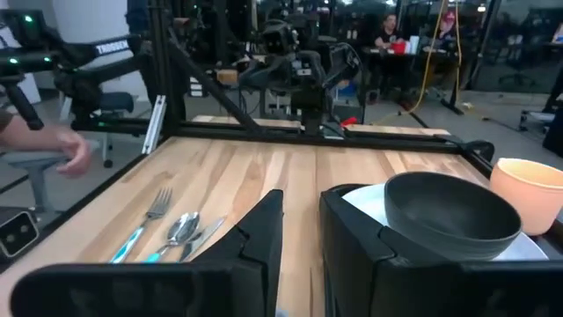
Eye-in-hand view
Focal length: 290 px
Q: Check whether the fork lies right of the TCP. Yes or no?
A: No.
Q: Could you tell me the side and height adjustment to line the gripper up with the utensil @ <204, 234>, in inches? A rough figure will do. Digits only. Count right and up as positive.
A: -5, -7
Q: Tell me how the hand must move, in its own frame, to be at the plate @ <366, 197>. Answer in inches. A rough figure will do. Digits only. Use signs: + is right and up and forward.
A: 5, -6, 12
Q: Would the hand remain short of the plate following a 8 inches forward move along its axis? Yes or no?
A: Yes.
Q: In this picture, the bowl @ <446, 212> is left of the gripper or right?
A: right
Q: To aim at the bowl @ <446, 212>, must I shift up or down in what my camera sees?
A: down
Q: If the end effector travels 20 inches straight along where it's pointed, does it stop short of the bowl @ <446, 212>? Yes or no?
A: No.
